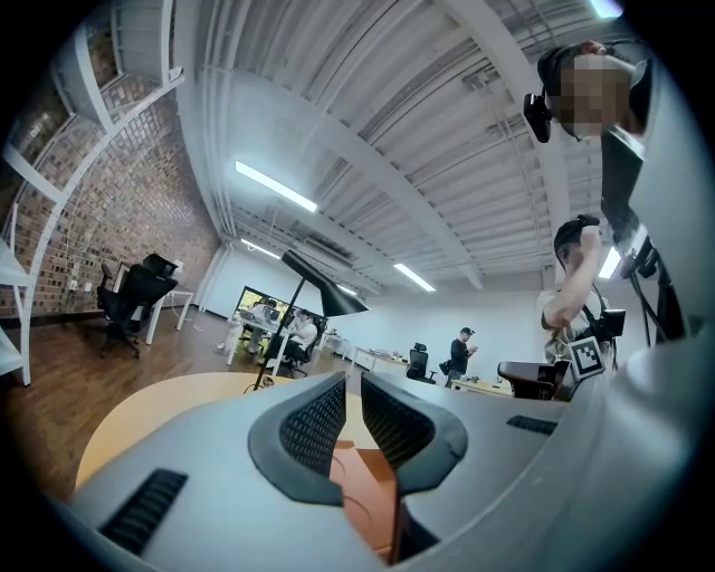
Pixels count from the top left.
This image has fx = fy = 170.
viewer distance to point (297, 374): 256 cm
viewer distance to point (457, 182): 163 cm
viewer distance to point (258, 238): 404 cm
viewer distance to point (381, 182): 165 cm
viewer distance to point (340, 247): 384 cm
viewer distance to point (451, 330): 328 cm
